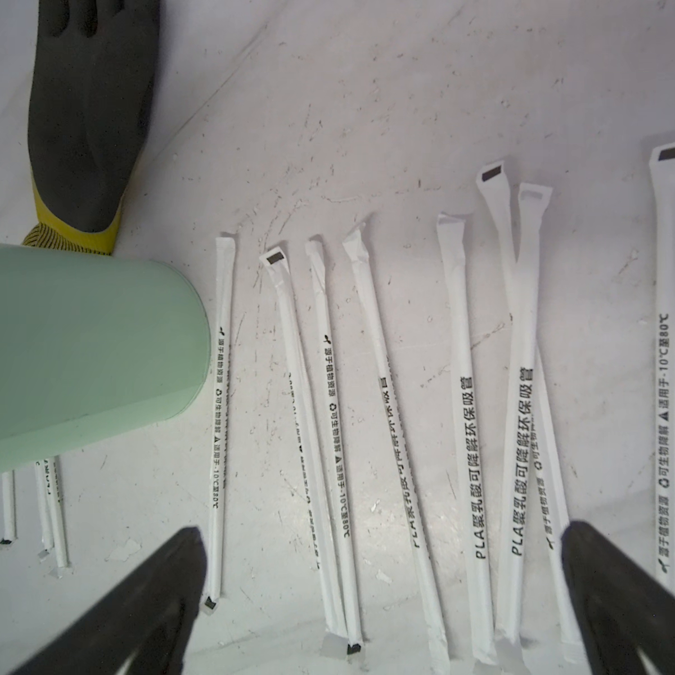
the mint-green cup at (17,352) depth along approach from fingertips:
6.9 cm.
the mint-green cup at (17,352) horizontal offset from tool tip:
14.7 cm to the left.
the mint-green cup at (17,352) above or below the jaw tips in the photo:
Above.
